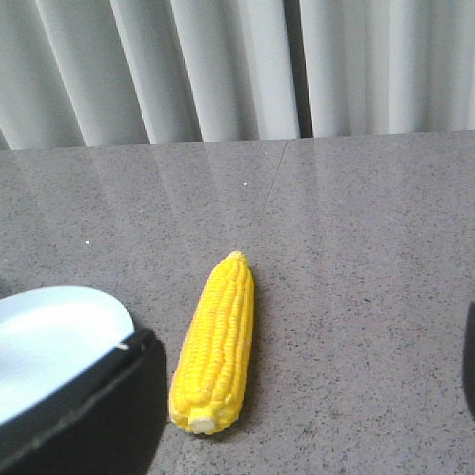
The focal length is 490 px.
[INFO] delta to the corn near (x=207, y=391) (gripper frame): 6.9 centimetres left, 13.7 centimetres down, 15.7 centimetres forward
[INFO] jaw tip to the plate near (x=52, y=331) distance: 39.4 centimetres
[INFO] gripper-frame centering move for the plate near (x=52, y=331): 23.0 centimetres left, 16.7 centimetres down
